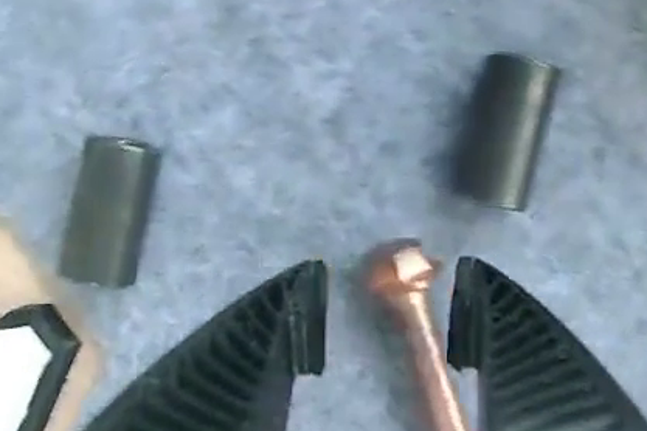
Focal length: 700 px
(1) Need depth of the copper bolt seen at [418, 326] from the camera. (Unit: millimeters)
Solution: I'd estimate 172 millimeters.
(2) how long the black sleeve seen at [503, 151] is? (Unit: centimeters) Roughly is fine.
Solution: Estimated 4 centimeters.
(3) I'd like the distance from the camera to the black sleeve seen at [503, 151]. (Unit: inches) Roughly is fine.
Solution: Close to 7 inches.
